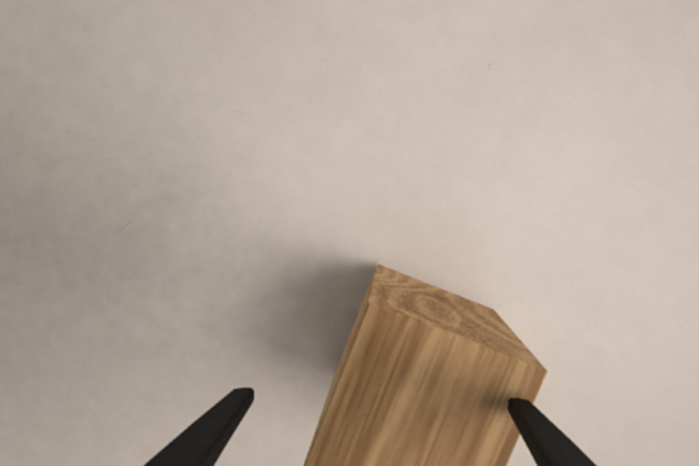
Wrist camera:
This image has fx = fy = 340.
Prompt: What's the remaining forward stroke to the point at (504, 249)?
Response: About 61 mm, forward only.

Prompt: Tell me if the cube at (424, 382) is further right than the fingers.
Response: Yes

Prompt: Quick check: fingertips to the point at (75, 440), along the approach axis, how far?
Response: The point at (75, 440) is 65 mm ahead.

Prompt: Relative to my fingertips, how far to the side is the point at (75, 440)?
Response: It's 161 mm left.

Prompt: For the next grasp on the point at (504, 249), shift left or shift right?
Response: Going by the photo, right.

